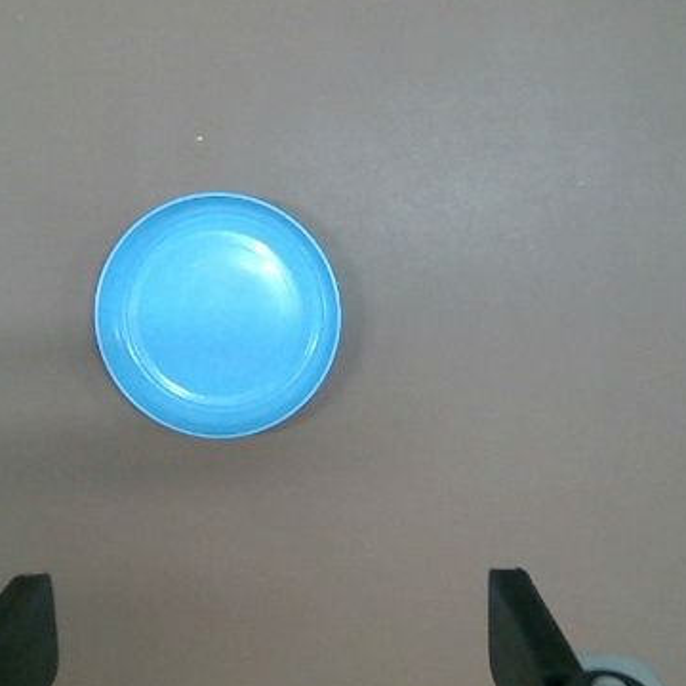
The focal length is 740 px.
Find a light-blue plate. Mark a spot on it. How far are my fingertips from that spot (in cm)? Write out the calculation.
Where the fingertips would meet: at (272, 584), depth: about 16.4 cm
Light-blue plate: at (218, 319), depth: about 60.3 cm
Forward = object depth - fingertip depth = 60.3 - 16.4 = 43.9 cm
Right of the fingertips: about -7.3 cm
Down from the fingertips: about -5.7 cm
Distance = sqrt(forward^2 + right^2 + down^2) = sqrt(43.9^2 + (-7.3)^2 + (-5.7)^2) = 44.9 cm
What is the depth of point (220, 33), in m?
0.59
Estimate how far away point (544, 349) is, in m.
0.61
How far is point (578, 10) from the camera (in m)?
0.59
